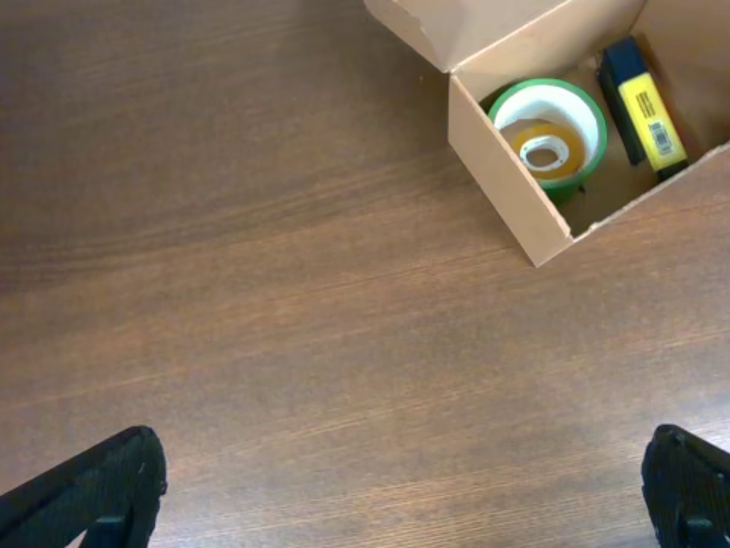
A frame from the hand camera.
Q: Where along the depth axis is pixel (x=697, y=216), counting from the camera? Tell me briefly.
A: About 38.0 cm from the camera.
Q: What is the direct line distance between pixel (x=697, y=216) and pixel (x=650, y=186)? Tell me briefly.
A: Looks like 4.5 cm.
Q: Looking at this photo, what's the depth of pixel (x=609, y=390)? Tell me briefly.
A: About 36.7 cm from the camera.
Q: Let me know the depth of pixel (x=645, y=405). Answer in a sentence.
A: Its depth is about 36.1 cm.
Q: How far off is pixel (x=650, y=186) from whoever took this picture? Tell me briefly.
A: About 38.9 cm.
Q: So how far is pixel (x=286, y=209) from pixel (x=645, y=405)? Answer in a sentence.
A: My estimate is 33.2 cm.
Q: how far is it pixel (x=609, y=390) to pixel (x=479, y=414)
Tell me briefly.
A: About 10.2 cm, straight-line.
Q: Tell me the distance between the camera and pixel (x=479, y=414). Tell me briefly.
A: Close to 37.9 cm.
